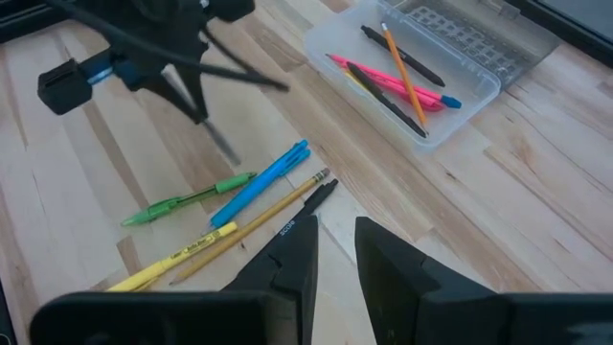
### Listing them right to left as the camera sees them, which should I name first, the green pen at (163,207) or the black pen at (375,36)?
the black pen

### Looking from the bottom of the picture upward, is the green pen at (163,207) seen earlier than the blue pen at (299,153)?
yes

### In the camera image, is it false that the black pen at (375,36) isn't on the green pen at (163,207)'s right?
yes

